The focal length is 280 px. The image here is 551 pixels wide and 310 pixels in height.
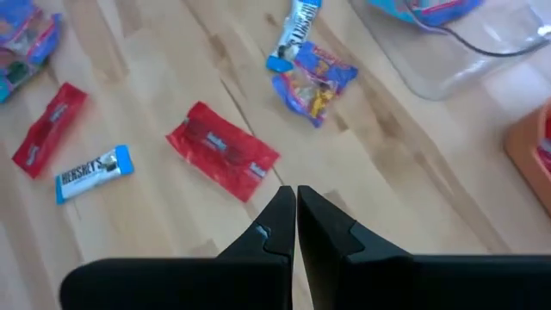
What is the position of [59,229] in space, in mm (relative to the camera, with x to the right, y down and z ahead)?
(-236, 85, 305)

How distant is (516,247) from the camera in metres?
0.243

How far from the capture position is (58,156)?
1.056 ft

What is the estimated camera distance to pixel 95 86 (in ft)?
1.094

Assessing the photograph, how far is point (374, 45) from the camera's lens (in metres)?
0.295

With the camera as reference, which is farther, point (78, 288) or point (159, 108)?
point (159, 108)

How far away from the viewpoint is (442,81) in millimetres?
278

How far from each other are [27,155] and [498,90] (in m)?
0.511

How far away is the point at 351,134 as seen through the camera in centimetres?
28.1

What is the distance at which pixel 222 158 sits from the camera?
0.949ft

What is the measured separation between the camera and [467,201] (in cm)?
25.5

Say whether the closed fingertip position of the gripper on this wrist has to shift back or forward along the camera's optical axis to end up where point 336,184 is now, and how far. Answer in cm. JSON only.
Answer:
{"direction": "forward", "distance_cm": 16.5}

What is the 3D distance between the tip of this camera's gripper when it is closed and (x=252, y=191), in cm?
17.5

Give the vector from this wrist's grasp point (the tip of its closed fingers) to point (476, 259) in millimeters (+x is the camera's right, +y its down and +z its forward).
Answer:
(15, -5, -74)

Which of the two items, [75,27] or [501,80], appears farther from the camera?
[75,27]

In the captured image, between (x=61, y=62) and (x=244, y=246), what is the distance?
0.408 metres

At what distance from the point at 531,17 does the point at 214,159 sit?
1.144ft

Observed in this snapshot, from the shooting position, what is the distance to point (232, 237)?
10.95 inches

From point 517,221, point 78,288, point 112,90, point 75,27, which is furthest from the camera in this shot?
point 75,27

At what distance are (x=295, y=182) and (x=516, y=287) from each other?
245 mm

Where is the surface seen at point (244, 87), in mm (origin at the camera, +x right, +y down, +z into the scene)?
(-33, -71, 307)

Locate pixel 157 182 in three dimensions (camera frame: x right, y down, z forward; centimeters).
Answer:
(-12.6, 3.2, 30.0)

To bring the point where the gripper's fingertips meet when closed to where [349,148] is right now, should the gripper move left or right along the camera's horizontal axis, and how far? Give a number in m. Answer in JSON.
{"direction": "right", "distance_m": 0.064}

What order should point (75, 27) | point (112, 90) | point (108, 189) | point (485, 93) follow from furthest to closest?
1. point (75, 27)
2. point (112, 90)
3. point (108, 189)
4. point (485, 93)

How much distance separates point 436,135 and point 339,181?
10.3 centimetres

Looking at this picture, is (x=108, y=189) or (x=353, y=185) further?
(x=108, y=189)

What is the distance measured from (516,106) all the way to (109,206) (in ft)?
1.389
